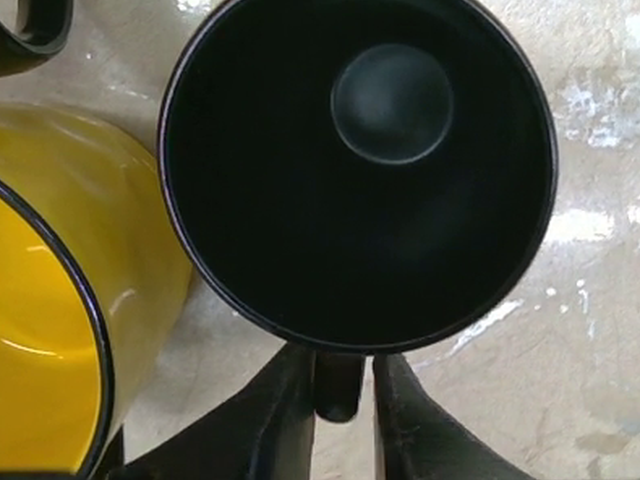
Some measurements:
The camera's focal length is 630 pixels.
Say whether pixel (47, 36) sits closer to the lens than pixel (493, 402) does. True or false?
True

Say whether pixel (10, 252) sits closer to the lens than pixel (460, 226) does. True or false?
False

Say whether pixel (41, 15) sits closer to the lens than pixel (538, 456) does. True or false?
True

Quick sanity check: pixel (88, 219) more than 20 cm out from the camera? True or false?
False

